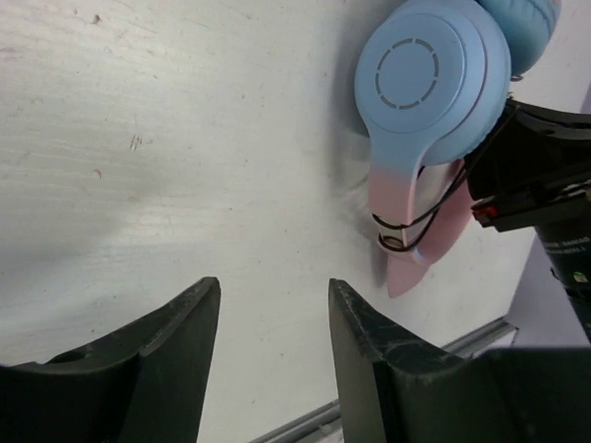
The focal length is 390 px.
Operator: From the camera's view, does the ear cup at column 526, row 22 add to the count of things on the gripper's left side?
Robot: no
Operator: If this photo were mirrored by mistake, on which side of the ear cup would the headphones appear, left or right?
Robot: right
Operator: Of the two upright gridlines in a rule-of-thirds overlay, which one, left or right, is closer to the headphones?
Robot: right
